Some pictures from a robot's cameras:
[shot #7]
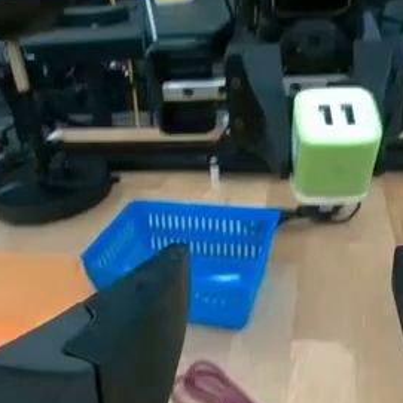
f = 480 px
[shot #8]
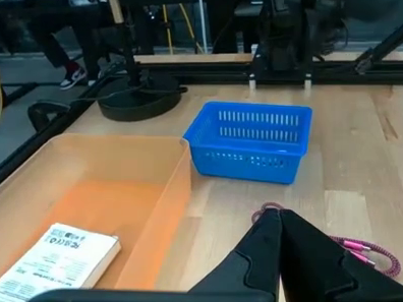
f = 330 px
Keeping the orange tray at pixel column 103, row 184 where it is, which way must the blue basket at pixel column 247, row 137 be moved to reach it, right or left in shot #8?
left

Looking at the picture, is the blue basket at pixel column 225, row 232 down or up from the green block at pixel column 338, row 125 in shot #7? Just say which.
down

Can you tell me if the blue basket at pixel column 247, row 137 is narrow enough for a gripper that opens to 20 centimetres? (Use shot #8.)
Yes

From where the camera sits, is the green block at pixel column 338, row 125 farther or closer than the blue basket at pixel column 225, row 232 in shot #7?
closer

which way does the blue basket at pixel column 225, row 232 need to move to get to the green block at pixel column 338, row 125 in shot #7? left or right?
right

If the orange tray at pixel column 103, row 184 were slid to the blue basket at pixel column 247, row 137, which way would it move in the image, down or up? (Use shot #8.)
up

